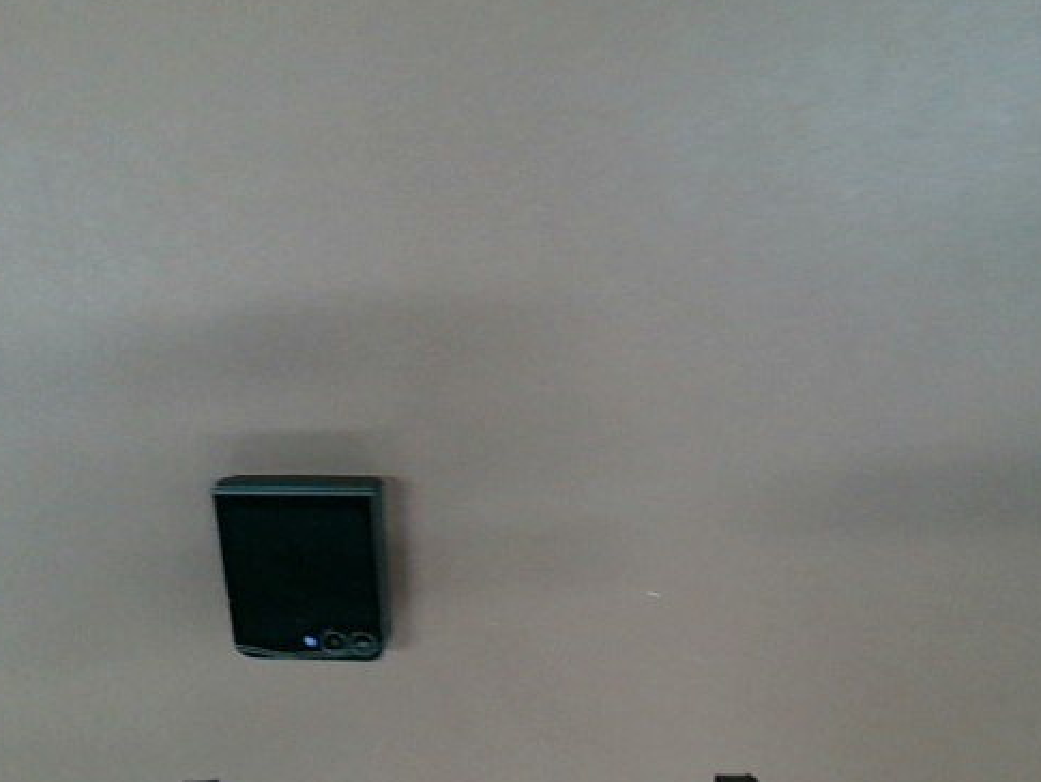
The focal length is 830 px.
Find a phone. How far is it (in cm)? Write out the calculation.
Position in the image: (303, 566)
Endpoints: (224, 567), (385, 567)
Size in pixels = 385 - 224 = 161 px
True size ~ 7.1 cm
Distance from the camera = focal length * true size / size in pixels = 830 * 7.1 / 161 = 36.6 cm
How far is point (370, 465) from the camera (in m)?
0.364
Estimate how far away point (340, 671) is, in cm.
39.7
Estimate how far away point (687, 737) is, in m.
0.396
